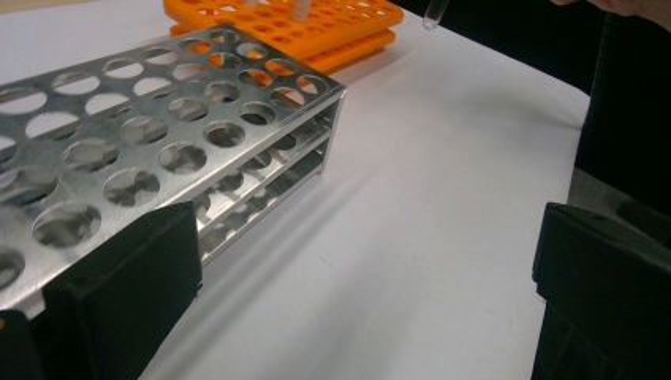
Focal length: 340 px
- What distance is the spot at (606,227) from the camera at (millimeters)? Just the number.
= 72
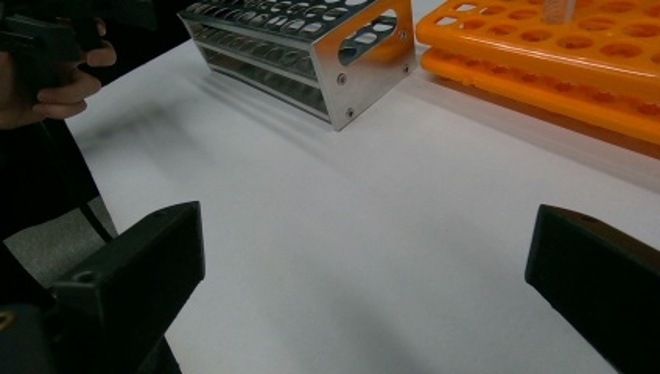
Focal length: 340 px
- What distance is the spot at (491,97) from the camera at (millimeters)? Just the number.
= 250
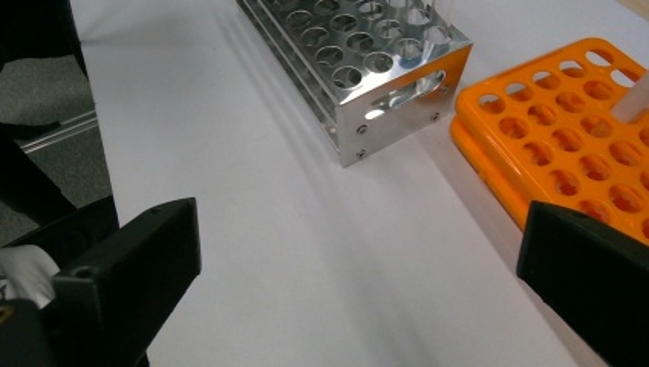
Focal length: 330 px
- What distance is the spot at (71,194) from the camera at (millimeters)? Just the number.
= 1059
